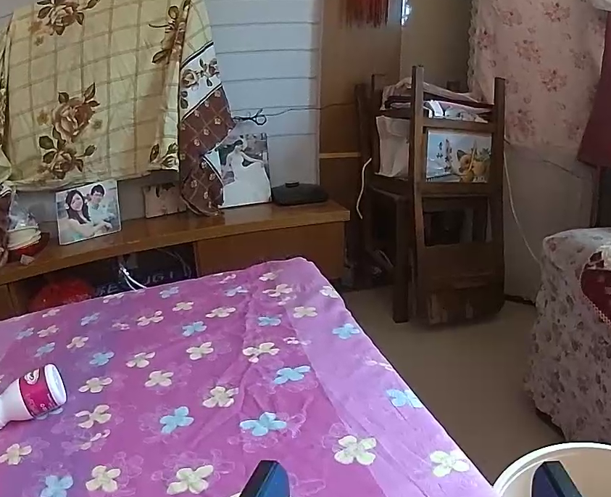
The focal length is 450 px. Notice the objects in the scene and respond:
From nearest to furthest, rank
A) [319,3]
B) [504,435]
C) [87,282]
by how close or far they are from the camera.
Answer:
[504,435] < [87,282] < [319,3]

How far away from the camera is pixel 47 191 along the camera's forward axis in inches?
58.95

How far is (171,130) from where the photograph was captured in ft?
4.718

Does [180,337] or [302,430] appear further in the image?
[180,337]

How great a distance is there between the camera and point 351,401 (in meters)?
0.421

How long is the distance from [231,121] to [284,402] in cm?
134.2

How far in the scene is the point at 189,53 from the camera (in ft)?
4.704

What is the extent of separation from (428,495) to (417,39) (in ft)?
6.211

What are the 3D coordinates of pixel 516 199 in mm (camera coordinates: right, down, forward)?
(783, -216, 1562)

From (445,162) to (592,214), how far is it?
614 mm

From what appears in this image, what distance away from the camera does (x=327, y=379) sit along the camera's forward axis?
465mm

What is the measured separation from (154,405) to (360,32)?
1714 mm

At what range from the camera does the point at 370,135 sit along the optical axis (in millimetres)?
1776

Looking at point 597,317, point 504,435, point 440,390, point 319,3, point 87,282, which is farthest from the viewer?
point 319,3

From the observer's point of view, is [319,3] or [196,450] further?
[319,3]

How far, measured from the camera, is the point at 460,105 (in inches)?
56.90

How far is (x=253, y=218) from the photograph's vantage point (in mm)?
1559

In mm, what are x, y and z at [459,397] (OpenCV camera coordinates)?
(413, 398, 1103)

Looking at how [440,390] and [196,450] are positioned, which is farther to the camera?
[440,390]

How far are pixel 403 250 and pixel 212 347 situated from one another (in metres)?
1.057

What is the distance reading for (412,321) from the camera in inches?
61.89

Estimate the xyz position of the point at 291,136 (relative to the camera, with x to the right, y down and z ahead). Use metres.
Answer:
(-0.073, -0.459, 1.784)

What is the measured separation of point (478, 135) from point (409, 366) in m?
0.846
